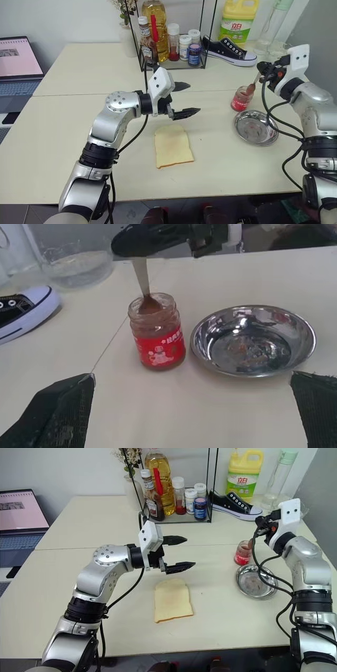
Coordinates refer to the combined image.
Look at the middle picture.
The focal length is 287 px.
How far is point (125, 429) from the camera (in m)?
0.29
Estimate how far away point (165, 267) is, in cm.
61.5
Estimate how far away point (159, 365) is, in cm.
33.5
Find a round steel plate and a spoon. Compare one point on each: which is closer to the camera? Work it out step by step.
Round steel plate: at (256, 338), depth ~ 35.5 cm
Spoon: at (143, 282), depth ~ 30.2 cm
Compare the depths: 30.2 < 35.5
Answer: spoon
